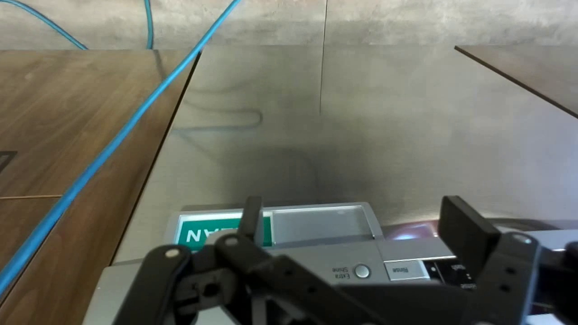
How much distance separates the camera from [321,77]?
23.95 inches

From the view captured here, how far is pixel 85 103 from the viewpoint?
1.712 feet

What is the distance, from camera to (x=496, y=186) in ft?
1.139

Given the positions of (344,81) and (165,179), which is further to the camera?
(344,81)

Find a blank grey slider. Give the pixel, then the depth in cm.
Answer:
(322, 223), 28.6 cm

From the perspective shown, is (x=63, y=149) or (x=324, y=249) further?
(x=63, y=149)

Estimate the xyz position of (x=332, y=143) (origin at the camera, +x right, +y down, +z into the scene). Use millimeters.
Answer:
(51, -26, 411)

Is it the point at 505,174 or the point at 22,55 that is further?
the point at 22,55

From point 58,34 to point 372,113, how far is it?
78.5 cm

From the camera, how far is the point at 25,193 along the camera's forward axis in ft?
1.129

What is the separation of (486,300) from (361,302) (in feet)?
0.094

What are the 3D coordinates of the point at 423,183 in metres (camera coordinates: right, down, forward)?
(0.139, 0.019, 0.348)

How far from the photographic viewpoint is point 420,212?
0.309m

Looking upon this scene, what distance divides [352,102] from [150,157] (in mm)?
303

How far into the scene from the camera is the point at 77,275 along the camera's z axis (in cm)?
26.4

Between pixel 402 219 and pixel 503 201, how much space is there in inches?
4.36

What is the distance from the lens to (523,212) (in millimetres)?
313

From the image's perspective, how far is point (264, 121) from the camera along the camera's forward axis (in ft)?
1.500
